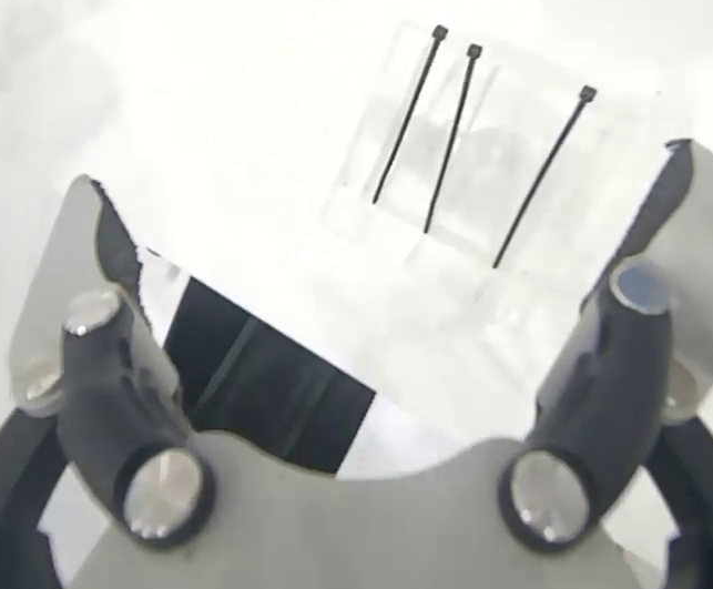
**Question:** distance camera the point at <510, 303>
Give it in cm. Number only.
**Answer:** 24.1

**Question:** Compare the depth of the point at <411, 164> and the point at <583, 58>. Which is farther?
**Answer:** point at <411, 164>

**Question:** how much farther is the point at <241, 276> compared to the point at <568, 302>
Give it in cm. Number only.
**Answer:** 6.0

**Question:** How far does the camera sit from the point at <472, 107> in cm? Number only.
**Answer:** 21.0

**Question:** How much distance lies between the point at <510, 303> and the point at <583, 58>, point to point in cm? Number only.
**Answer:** 11.5

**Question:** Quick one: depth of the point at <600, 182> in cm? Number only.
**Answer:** 20.5

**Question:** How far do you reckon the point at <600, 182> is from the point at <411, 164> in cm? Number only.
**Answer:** 8.3

